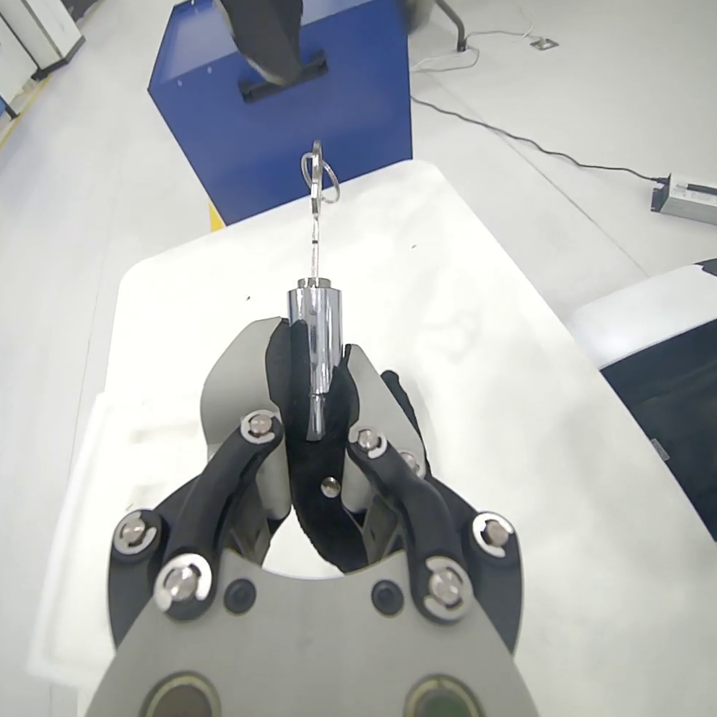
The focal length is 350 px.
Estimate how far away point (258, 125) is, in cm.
57.2
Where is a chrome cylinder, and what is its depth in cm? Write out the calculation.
Position in the image: (313, 300)
Edge pixels: (314, 279), (318, 439)
Size in the image = √((318 − 314)² + (439 − 279)²) = 160 px
Actual size ≈ 5.2 cm
Distance = focal length × actual size ÷ size in the image = 350 × 5.2 ÷ 160 = 11.4 cm
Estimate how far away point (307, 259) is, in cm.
53.6
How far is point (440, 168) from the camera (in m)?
1.507
